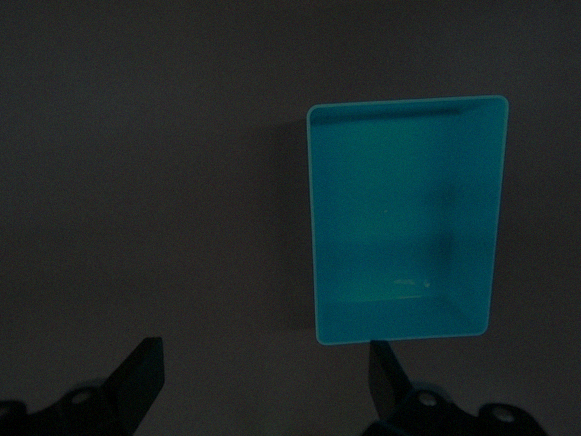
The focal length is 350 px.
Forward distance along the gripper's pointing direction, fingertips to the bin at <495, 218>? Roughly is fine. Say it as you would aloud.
Twenty-four centimetres.
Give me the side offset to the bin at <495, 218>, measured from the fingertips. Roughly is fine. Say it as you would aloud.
Twenty-five centimetres to the right.
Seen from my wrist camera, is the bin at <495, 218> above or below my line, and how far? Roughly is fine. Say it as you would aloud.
Three centimetres up.
